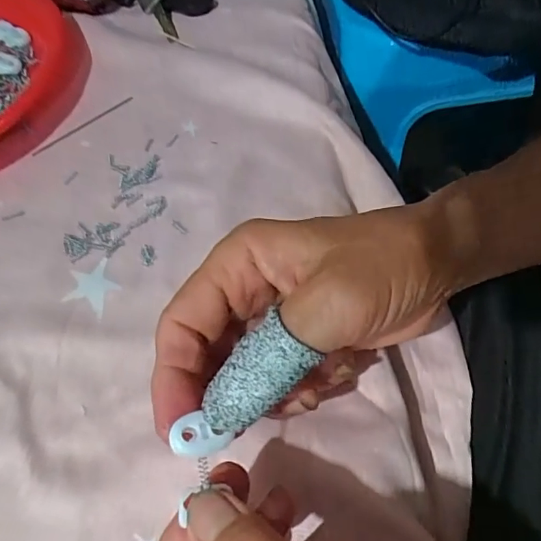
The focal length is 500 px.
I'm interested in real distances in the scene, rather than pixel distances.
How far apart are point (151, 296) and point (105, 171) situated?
0.103 metres

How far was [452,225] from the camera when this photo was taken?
0.652 ft

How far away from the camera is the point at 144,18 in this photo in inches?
16.01

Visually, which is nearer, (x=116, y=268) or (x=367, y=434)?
(x=367, y=434)

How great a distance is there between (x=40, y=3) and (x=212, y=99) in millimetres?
175

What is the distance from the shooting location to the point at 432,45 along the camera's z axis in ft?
1.276

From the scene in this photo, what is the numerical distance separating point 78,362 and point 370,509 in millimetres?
156

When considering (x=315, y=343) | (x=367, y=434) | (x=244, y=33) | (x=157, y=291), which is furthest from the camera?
(x=244, y=33)

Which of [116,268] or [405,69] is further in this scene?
[405,69]

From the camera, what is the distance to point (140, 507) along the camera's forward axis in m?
0.215

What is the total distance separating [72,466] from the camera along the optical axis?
0.750 ft

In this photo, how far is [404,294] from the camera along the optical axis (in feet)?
0.572

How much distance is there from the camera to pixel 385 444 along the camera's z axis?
21.5cm

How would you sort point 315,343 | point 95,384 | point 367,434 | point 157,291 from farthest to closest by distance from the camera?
point 157,291
point 95,384
point 367,434
point 315,343

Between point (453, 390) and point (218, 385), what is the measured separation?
14.3 centimetres

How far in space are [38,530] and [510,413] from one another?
0.230m

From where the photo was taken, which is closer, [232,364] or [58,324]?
[232,364]

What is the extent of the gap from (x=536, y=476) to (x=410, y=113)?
0.321 meters

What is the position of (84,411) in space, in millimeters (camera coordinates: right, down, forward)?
(-89, 67, 241)

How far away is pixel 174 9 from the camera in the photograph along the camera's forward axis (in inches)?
16.02

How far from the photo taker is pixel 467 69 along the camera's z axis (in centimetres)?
42.3

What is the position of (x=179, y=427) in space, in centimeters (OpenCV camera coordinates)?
(-3.1, 5.3, 17.0)

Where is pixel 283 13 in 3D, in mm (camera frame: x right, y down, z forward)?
(11, -208, 397)
